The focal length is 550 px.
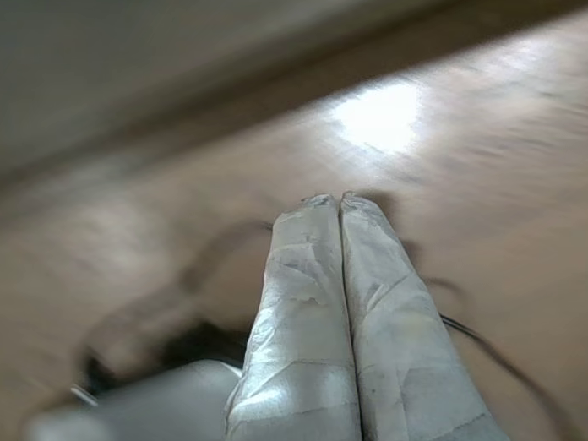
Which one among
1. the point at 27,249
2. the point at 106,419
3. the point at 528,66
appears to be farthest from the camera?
the point at 27,249

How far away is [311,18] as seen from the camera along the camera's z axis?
71.6 cm

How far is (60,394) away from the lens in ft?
2.808

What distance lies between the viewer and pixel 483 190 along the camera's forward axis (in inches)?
28.66

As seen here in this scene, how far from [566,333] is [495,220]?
182 millimetres

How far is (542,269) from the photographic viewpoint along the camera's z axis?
0.729 meters

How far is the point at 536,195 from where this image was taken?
0.719 meters

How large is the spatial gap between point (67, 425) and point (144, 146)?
39.1 centimetres

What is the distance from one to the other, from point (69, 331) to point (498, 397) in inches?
25.55

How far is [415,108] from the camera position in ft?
2.392

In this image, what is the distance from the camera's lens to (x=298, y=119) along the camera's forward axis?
2.474 ft

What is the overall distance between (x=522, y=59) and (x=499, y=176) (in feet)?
0.492

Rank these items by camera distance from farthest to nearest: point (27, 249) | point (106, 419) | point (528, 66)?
point (27, 249), point (528, 66), point (106, 419)

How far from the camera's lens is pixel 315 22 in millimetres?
720

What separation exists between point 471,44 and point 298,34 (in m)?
0.223

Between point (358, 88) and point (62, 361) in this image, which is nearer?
point (358, 88)

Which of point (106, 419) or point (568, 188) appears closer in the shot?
point (106, 419)

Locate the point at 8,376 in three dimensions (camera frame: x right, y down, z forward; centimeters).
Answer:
(-46.4, 25.4, 87.0)

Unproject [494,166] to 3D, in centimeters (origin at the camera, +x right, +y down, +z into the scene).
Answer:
(26.4, -7.1, 72.3)

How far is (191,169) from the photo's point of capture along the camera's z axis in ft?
2.577

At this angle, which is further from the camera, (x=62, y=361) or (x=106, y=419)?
(x=62, y=361)

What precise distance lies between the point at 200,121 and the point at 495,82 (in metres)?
0.397

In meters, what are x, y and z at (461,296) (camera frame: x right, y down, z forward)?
(0.230, 0.105, 0.748)
